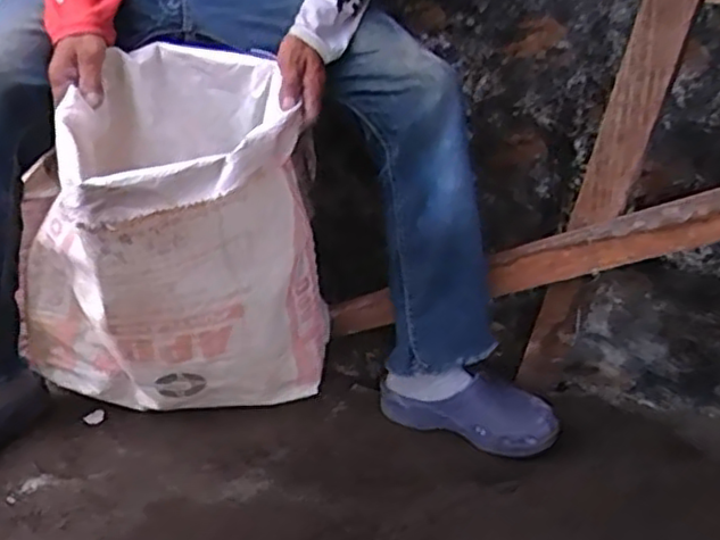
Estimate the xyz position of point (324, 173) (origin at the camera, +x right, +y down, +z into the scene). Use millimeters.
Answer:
(-60, -165, 1314)

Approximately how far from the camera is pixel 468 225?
0.980 meters

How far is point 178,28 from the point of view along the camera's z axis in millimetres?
956

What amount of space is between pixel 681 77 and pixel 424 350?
47.0 centimetres

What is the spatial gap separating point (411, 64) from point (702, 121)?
381mm

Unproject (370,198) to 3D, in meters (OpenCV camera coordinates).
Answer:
(0.017, -0.117, 1.260)

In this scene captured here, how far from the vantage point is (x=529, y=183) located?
1.186m

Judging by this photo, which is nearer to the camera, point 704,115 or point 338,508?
point 338,508

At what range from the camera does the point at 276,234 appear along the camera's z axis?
0.893 m

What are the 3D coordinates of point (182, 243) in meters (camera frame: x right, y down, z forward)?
(-0.189, -0.028, 0.818)

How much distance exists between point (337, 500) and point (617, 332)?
545 millimetres

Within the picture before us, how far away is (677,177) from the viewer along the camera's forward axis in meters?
1.015

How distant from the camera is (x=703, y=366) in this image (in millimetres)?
1125

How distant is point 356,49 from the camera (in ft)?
3.100

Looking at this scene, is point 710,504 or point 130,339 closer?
point 710,504

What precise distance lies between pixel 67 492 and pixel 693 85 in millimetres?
920

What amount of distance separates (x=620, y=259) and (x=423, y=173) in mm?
258

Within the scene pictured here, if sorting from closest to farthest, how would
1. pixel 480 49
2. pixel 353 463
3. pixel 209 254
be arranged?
1. pixel 209 254
2. pixel 353 463
3. pixel 480 49

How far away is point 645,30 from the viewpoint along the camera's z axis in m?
0.850

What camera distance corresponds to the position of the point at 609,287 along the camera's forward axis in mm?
1180

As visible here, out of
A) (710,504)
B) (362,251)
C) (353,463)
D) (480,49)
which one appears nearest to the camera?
(710,504)

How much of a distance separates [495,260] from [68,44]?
2.030ft

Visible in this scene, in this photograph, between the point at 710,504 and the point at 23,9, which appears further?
the point at 23,9
